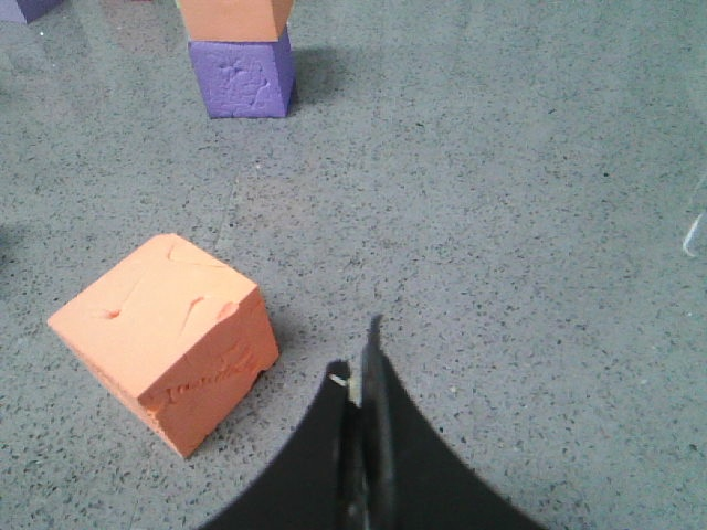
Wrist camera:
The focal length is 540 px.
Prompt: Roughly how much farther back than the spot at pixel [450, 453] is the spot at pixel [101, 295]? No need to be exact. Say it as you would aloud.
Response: One hundred fifty millimetres

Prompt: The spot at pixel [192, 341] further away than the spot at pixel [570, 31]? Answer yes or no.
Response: No

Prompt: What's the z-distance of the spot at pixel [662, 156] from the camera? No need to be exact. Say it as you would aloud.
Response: Three hundred fifty-one millimetres

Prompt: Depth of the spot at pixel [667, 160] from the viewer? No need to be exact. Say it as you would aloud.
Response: Three hundred forty-seven millimetres

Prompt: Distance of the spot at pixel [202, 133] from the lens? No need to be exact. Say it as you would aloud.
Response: Four hundred millimetres

